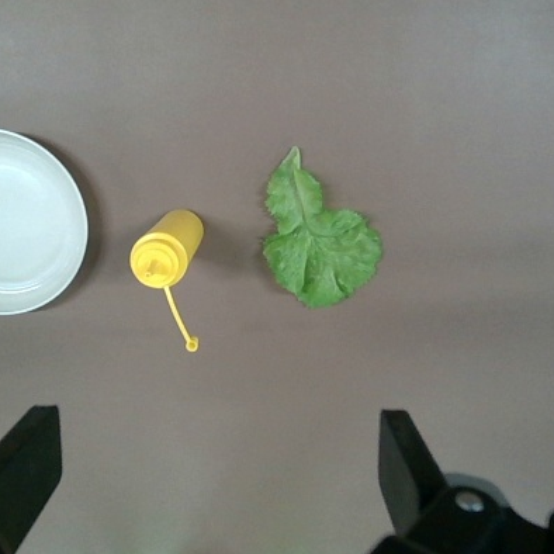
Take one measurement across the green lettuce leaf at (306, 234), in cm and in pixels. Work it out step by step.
Physical span ≈ 14.0 cm
Opposite edges: (267, 194), (357, 287)
Span in pixels = √((357 - 267)² + (287 - 194)²) = 129 px
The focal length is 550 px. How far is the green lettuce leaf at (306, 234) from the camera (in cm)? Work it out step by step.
Distance from the camera = focal length × physical span / span in pixels = 550 × 14.0 / 129 = 59.7 cm
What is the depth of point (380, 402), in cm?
62.3
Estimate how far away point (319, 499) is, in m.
0.65
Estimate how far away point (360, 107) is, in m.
0.56
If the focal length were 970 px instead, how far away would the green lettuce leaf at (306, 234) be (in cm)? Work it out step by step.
Distance from the camera = focal length × physical span / span in pixels = 970 × 14.0 / 129 = 105.3 cm
